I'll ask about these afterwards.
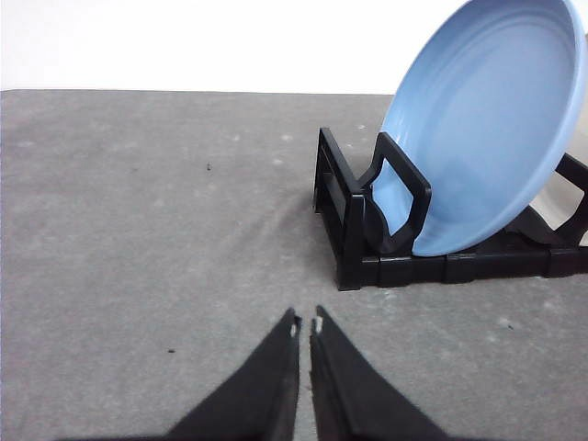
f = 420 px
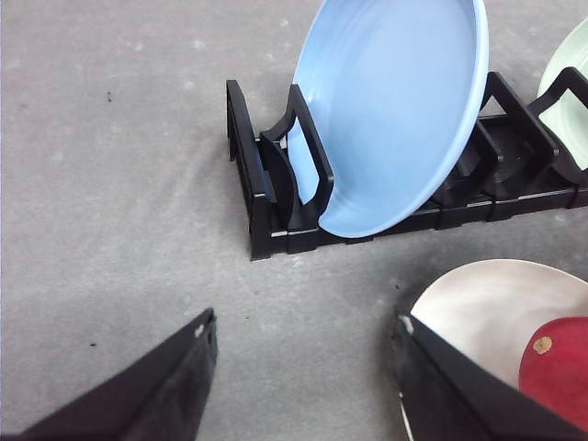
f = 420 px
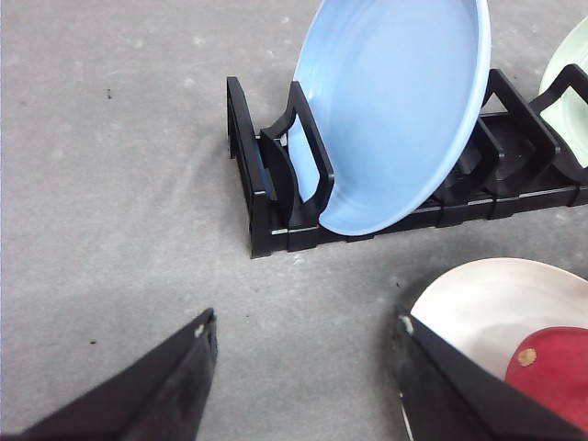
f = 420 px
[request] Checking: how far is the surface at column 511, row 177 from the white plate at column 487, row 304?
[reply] 12.4 cm
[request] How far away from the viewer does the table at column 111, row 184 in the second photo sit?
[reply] 35.5 cm
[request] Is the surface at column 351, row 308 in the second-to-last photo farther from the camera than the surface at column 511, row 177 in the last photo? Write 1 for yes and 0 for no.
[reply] 0
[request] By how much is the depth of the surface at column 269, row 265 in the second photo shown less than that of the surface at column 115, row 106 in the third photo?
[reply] 8.0 cm
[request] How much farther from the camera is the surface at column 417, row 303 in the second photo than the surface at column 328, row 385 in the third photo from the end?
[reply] 20.9 cm
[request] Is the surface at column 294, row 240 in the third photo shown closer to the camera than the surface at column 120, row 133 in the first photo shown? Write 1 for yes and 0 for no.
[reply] 1
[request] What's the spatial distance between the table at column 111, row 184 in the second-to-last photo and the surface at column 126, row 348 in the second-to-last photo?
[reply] 14.6 cm
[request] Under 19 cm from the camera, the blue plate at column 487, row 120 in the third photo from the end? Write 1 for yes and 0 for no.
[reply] 0
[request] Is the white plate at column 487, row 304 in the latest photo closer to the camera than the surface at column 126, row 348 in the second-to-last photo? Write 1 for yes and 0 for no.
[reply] 0
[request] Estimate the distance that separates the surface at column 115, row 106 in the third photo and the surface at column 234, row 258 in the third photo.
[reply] 20.8 cm
